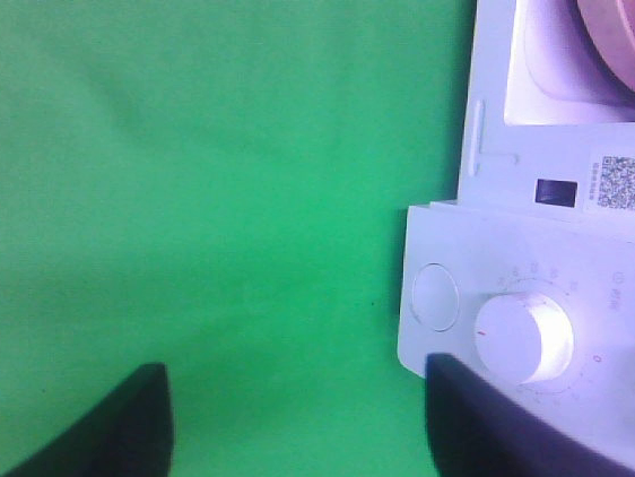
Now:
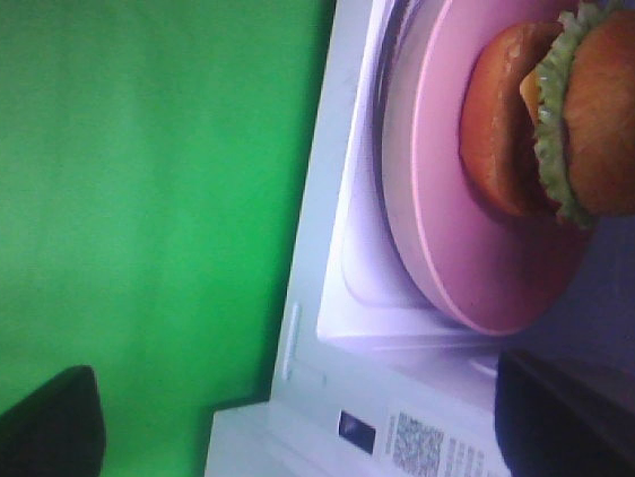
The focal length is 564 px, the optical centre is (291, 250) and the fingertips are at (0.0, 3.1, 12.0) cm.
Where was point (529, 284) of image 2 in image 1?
out of view
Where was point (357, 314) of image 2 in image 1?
[544, 104]
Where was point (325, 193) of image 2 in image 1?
out of view
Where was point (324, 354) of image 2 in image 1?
[515, 133]
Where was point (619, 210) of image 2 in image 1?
out of view
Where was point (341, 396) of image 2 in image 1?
[537, 166]
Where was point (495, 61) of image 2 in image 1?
out of view
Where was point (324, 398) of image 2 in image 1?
[518, 174]
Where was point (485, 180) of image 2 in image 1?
out of view
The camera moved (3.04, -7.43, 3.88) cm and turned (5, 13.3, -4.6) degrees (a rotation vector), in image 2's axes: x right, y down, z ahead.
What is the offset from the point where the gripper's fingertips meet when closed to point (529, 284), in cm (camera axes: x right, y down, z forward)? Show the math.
Match in image 1: out of view, so can't triangulate
Depth ≈ 32.9 cm
Right of the camera = (x - centre x) · depth / focal length = (529 - 291) · 32.9 / 564 = 13.9 cm
Down from the camera = (y - centre y) · depth / focal length = (284 - 250) · 32.9 / 564 = 2.0 cm
Offset = (right, down, depth) - fingertips = (13.9, 2.0, 32.9) - (0.0, 3.1, 12.0) = (13.9, -1.1, 20.9) cm
Is that point where the fingertips would close? no
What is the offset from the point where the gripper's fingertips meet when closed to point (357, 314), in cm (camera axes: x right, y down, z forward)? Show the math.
Match in image 1: (544, 104)
Lens distortion: small
Corrected for the turn = (544, 104) rotated by (-5, -13.3, 4.6) degrees = (404, 178)
Shift in y = 178 - 314 = -136 px
Pixels from centre = 178 - 250 = -72 px
Depth = (focal length · move down - pixels from centre · move ahead) / shift = (564 · (-7.43) - (-72) · 3.88) / (-136) = (-4190.52 - (-279.36)) / (-136) = -3911.16 / (-136) = 28.8 cm
Right of the camera = (x - centre x) · depth / focal length = (357 - 291) · 28.8 / 564 = 3.4 cm
Down from the camera = (y - centre y) · depth / focal length = (314 - 250) · 28.8 / 564 = 3.3 cm
Offset = (right, down, depth) - fingertips = (3.4, 3.3, 28.8) - (0.0, 3.1, 12.0) = (3.4, 0.2, 16.8) cm
Is that point where the fingertips would close? no
